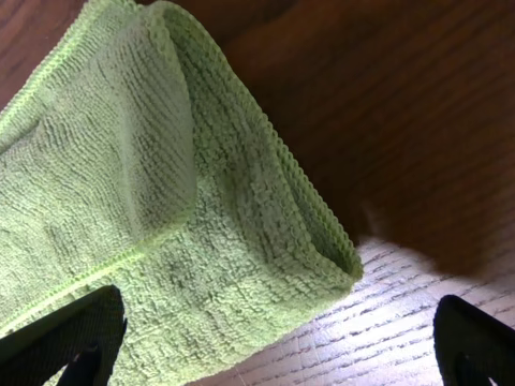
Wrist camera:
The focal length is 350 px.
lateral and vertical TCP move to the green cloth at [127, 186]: 0.049 meters left; 0.026 meters up
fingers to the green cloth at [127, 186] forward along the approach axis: 0.031 meters
